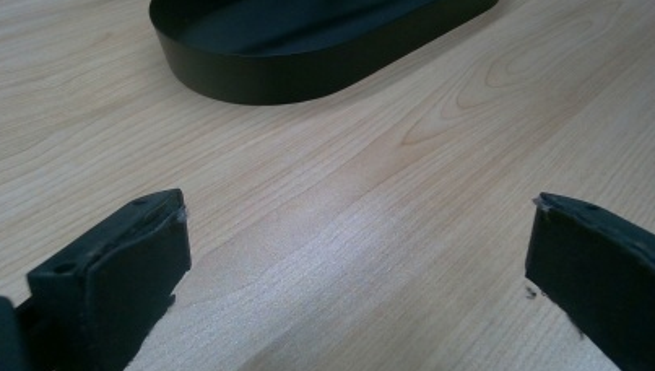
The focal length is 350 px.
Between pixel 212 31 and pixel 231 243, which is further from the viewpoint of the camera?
pixel 212 31

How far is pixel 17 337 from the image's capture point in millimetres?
49

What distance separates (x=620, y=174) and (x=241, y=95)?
19.5 cm

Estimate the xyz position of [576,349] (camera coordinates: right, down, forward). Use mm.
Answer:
(84, 55, 120)

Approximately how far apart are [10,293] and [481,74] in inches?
10.20

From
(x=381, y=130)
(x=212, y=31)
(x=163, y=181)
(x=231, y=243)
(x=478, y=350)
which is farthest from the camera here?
(x=212, y=31)

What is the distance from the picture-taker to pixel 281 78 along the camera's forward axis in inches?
7.50

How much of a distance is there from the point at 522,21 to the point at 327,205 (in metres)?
0.221

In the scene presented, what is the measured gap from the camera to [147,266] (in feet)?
0.234

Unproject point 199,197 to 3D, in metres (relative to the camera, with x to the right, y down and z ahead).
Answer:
(-0.059, 0.006, 0.161)

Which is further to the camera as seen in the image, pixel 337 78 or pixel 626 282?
pixel 337 78

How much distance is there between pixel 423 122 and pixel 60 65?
239 millimetres

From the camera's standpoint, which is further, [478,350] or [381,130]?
[381,130]

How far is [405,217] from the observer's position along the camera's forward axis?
0.505 feet

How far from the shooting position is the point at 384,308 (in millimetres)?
129

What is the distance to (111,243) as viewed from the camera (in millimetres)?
64

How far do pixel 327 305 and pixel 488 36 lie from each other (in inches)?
8.75

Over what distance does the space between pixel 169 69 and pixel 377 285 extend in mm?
191

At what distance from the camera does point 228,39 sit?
0.245 metres

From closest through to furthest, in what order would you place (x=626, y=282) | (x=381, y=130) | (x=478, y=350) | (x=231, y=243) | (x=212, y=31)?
(x=626, y=282)
(x=478, y=350)
(x=231, y=243)
(x=381, y=130)
(x=212, y=31)

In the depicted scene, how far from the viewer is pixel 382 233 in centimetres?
14.9

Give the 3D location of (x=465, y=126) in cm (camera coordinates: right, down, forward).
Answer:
(7.4, -3.2, 19.0)

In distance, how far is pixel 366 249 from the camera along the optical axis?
0.472 feet
